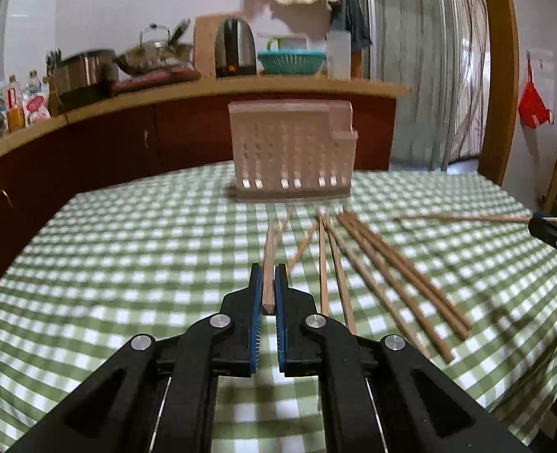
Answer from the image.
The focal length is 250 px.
Question: How much distance separates the camera from point column 256, row 328? Round it.
Answer: 0.08 meters.

Question: How much distance separates the camera from point column 396, row 313? Round it.
Answer: 0.20 meters.

Question: How much distance separates the camera from point column 121, row 219? Round it.
Answer: 0.35 meters.

Question: How much distance separates the camera from point column 395, row 254? Round it.
Answer: 0.27 meters.

Question: How much distance separates the camera from point column 150, row 290? Round it.
Answer: 0.23 meters.

